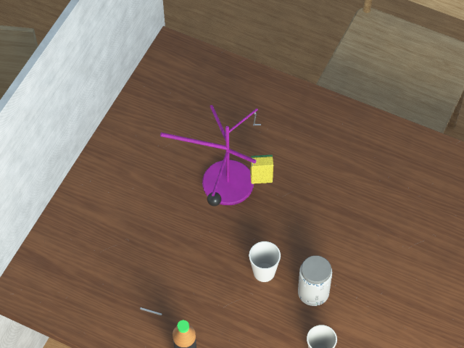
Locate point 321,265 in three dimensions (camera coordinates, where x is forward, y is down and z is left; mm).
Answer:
(3203, 245, -239)

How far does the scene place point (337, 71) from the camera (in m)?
3.926

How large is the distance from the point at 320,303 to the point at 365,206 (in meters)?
0.343

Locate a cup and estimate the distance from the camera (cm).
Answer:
(264,260), 335.9 cm

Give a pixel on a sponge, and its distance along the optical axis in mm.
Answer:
[262,169], 3354 mm

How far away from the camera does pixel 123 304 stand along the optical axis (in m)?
3.310

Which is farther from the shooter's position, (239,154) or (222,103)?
(222,103)

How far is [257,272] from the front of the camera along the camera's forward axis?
328.4 centimetres

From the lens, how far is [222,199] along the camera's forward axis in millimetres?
3465

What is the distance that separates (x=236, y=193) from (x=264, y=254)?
23.0cm

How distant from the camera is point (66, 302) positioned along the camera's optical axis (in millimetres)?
3313

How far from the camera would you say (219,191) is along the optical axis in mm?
3480

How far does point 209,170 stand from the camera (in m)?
3.517

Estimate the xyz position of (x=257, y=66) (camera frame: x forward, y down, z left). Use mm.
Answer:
(3729, -335, -80)

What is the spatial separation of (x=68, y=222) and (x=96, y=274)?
0.622 ft

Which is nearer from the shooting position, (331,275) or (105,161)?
(331,275)

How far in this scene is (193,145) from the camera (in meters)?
3.579

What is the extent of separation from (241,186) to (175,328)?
0.539 m

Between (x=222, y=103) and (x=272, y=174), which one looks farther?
(x=222, y=103)
